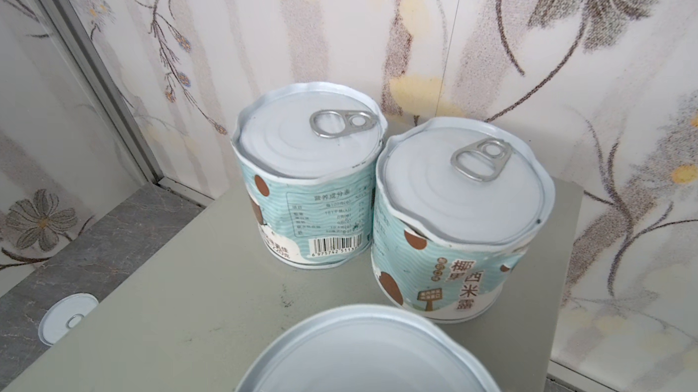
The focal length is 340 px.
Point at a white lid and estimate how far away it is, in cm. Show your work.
Position in the image: (463, 210)
Opposite edges: (377, 174), (553, 188)
Span in pixels = √((553 - 377)² + (188 - 174)²) = 177 px
Physical span ≈ 7.5 cm
Depth = focal length · physical span / span in pixels = 340 · 7.5 / 177 = 14.4 cm
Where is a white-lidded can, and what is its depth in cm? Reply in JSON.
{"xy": [307, 136], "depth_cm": 16.2}
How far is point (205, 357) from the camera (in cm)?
15.9
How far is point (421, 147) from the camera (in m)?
0.159
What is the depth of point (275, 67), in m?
0.434
